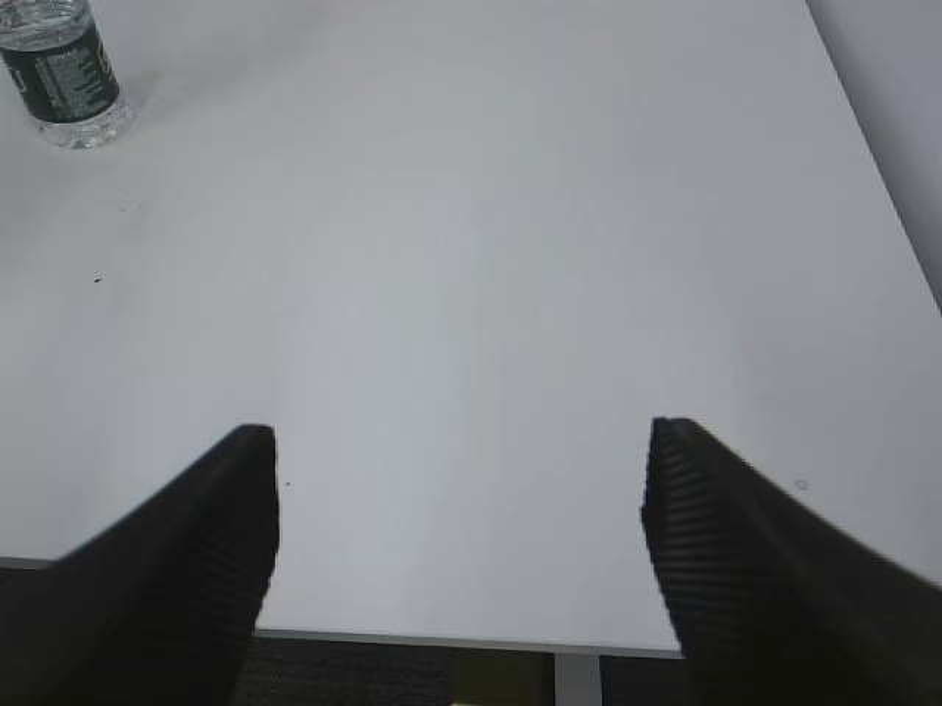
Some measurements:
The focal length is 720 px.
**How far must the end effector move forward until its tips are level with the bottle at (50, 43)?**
roughly 14.3 in

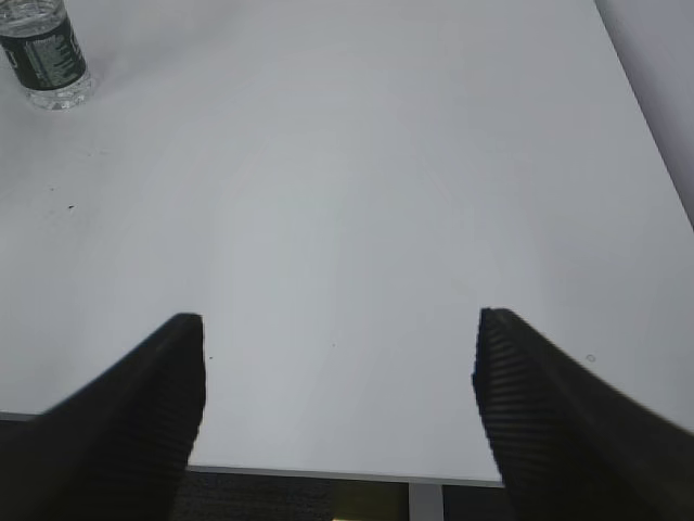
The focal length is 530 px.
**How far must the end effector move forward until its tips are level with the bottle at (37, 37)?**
roughly 14.4 in

